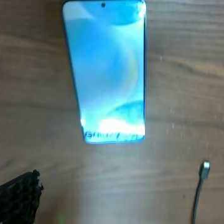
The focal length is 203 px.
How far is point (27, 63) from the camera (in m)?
0.203
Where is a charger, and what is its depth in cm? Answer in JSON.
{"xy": [199, 189], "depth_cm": 31.7}
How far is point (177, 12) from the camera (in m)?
0.189
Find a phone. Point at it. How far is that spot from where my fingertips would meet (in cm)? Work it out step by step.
Where the fingertips would meet: pixel (134, 184), depth ≈ 9.5 cm
Phone: pixel (105, 69), depth ≈ 20.3 cm
Ahead = object depth − fingertip depth = 20.3 − 9.5 = 10.8 cm
Right of the fingertips ≈ -3.0 cm
Down from the fingertips ≈ -7.7 cm
Straight-line distance = √(ahead² + right² + down²) = √(10.8² + (-3.0)² + (-7.7)²) = 13.6 cm
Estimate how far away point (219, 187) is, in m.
0.322
